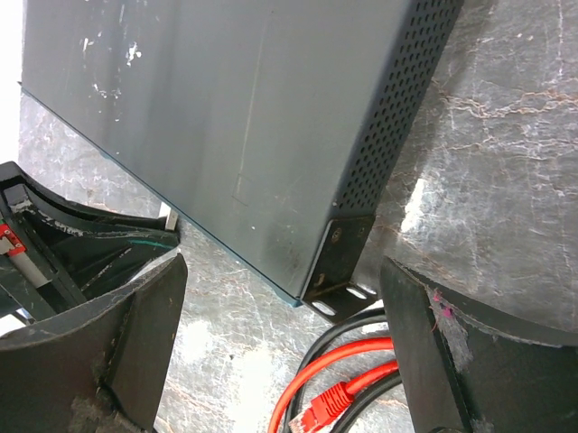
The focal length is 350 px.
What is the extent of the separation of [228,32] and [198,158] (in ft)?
0.224

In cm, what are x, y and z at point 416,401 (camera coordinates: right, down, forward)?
(4.0, 5.8, 10.9)

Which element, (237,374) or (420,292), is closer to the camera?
(420,292)

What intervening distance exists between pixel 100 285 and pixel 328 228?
18.7 cm

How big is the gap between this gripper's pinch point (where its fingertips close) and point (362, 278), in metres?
0.058

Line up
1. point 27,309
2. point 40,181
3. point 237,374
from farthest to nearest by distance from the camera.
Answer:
1. point 40,181
2. point 237,374
3. point 27,309

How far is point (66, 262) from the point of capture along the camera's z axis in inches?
8.88

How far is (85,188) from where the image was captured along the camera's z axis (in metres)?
0.407

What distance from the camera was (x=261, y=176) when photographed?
0.561 feet

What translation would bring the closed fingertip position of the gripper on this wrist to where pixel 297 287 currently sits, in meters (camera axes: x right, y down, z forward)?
(0.007, 0.011, 0.012)

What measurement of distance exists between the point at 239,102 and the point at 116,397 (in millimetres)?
139

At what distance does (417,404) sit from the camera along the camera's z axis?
4.26 inches

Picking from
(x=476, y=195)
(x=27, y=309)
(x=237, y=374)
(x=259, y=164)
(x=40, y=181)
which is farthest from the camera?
(x=40, y=181)

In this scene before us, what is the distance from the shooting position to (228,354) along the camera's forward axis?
25.8cm

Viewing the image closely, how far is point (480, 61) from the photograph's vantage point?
0.148 m

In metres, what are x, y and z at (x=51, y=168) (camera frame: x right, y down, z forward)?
(-0.320, -0.067, 0.475)

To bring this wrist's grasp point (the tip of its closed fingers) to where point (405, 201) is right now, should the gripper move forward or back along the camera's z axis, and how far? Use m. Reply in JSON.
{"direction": "forward", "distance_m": 0.022}

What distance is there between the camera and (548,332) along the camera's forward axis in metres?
0.073

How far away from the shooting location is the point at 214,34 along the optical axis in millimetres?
190

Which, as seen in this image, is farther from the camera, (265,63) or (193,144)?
(193,144)

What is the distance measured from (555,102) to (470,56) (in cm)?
3.9

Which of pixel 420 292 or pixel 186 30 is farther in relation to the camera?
pixel 186 30

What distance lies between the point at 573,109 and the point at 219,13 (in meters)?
0.168

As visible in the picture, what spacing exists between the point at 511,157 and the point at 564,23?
5.1 centimetres

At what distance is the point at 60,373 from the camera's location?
6.6 cm

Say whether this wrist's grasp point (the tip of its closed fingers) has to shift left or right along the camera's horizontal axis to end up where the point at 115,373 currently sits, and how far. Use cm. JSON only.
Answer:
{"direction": "left", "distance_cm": 4.1}

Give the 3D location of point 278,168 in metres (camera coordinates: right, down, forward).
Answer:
(-0.004, -0.023, 0.164)
